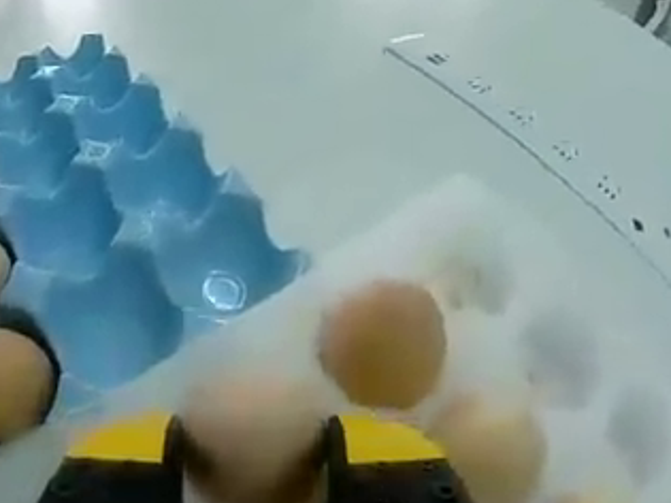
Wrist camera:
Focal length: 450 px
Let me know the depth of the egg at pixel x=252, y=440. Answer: About 0.109 meters.
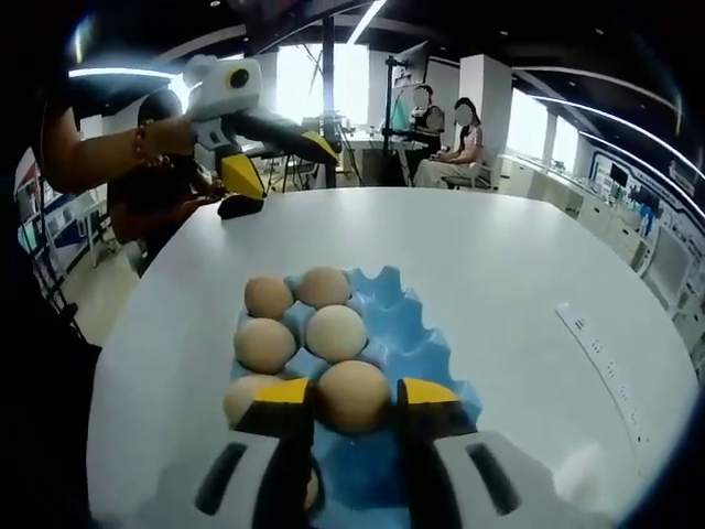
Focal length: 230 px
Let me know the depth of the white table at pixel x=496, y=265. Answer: About 0.288 meters.
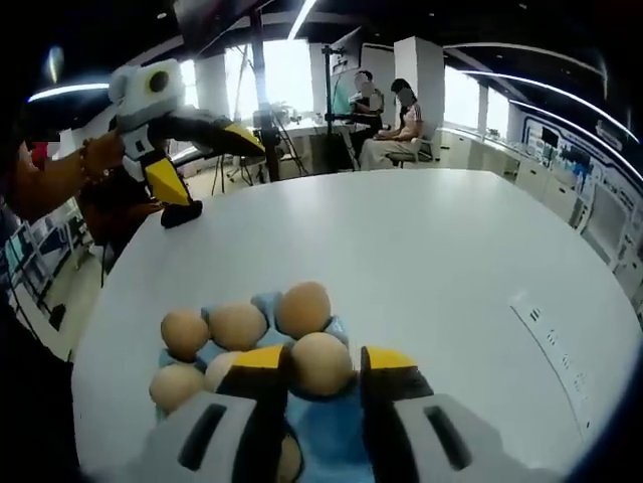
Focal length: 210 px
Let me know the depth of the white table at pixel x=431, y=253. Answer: About 0.252 meters.
